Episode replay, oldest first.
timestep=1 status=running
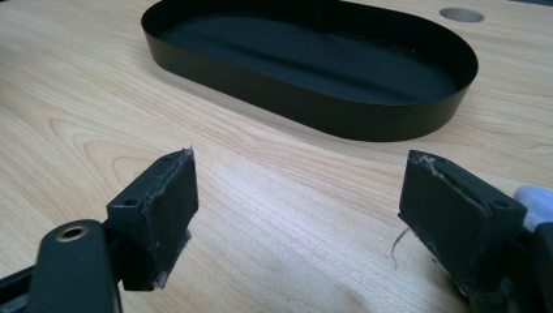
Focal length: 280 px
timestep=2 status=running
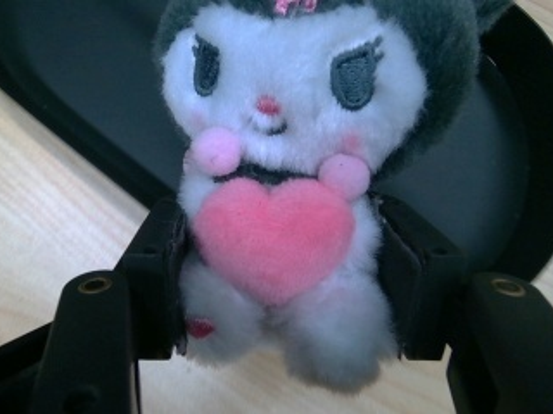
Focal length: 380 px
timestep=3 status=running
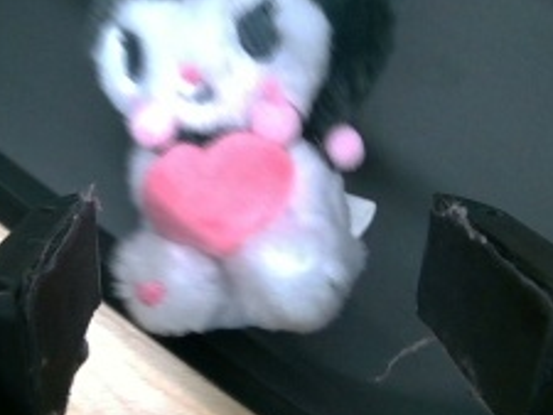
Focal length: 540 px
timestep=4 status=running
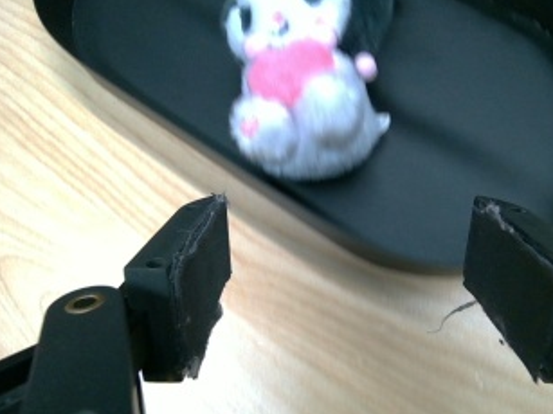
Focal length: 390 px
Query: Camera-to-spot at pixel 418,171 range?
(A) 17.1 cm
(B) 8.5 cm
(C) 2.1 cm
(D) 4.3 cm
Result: A
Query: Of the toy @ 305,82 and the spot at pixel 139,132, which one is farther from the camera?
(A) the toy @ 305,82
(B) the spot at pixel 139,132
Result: B
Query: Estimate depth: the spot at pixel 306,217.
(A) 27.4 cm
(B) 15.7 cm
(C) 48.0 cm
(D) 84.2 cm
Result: B
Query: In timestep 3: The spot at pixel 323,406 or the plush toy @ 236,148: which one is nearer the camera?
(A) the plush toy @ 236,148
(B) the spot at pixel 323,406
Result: A
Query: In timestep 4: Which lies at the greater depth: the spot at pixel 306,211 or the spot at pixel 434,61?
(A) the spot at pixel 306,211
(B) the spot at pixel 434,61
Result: B
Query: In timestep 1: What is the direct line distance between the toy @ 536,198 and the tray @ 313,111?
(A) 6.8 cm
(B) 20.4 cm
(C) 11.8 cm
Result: C
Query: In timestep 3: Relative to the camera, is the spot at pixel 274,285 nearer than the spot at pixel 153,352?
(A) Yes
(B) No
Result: A
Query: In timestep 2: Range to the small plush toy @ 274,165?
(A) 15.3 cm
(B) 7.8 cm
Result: B
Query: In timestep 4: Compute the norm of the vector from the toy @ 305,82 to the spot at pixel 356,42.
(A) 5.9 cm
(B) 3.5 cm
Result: B
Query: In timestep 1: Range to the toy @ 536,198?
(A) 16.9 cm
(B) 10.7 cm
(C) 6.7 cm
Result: B
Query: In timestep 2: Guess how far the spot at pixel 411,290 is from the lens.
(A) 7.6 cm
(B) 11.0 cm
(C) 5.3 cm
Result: A
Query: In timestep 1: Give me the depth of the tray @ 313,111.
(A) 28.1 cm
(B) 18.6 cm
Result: B
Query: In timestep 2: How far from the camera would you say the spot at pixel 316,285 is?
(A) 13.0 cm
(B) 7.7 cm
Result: B
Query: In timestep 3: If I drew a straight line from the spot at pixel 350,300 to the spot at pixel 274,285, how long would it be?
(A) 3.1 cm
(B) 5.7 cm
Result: B
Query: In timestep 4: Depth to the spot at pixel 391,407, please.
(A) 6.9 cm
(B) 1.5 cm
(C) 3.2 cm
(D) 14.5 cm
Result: D
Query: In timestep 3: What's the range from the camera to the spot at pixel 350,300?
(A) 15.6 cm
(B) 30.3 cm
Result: A
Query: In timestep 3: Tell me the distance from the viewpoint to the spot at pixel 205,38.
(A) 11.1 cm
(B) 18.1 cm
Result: A
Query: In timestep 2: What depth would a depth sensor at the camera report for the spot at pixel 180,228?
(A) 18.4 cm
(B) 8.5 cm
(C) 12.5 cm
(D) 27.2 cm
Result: B
